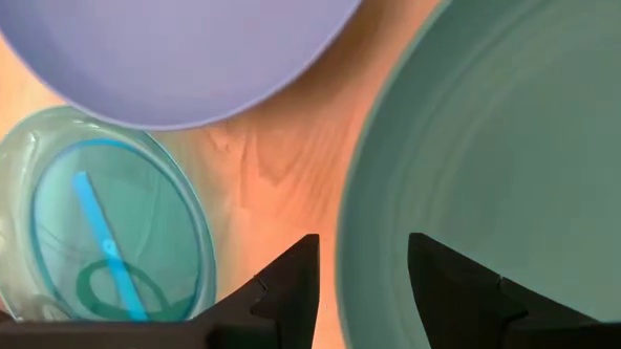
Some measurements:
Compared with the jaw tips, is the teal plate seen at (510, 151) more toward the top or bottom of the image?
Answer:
Top.
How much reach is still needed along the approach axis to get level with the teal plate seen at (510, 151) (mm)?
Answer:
36 mm.
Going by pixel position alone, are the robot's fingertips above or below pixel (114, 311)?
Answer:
Above.
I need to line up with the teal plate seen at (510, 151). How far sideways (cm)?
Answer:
Right 6.1 cm.
